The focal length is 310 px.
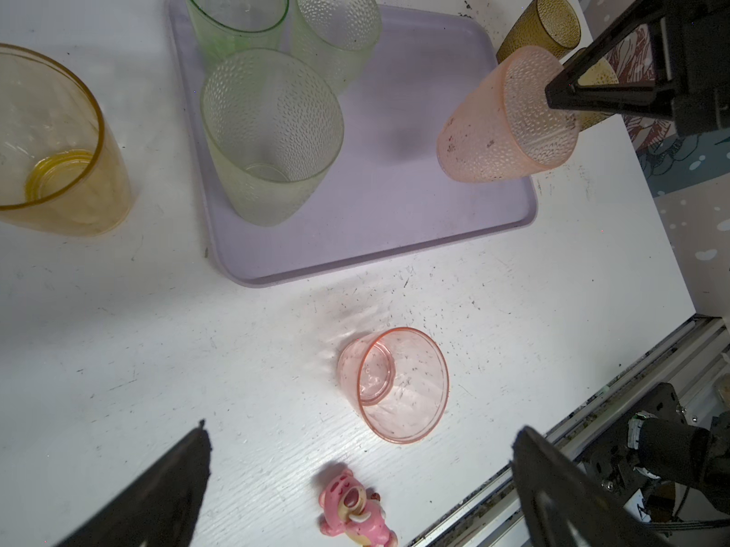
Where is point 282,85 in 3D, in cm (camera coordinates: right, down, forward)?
(-5.3, -11.3, 19.4)

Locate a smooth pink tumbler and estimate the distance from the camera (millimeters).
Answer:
(393, 383), 293 millimeters

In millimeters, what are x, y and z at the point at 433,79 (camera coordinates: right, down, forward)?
(84, -223, 373)

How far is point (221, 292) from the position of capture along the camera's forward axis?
0.255 m

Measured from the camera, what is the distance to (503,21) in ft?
1.463

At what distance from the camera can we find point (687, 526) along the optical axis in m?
0.382

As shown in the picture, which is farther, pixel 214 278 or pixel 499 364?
pixel 499 364

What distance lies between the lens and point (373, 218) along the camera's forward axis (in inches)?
12.39

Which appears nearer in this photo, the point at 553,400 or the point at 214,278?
the point at 214,278

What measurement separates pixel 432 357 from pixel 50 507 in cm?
27.2

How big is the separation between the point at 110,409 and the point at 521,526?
0.396 m

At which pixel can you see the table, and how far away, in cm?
[66,354], 21.3 cm

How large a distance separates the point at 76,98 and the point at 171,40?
13.6 centimetres

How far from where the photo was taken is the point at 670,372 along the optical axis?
0.461 m

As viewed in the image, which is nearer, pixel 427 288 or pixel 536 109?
pixel 536 109

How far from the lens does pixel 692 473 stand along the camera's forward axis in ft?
1.121

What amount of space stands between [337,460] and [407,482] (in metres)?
0.073

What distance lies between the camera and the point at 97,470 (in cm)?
21.1

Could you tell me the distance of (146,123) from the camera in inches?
9.93
